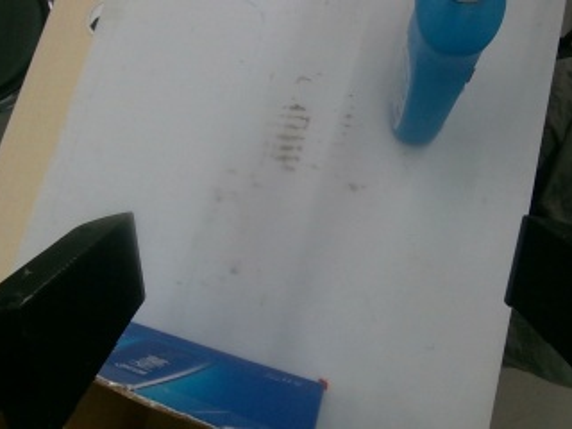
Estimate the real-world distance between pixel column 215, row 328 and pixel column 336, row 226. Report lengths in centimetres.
It's about 15.6 centimetres.
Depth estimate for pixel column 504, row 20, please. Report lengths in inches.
Its depth is about 15.5 inches.
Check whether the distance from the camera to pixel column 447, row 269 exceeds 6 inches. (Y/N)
Y
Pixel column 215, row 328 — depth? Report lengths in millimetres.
Pixel column 215, row 328 sits about 380 millimetres away.
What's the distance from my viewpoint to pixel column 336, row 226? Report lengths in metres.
It's about 0.381 metres away.
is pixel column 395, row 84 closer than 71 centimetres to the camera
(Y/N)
Y
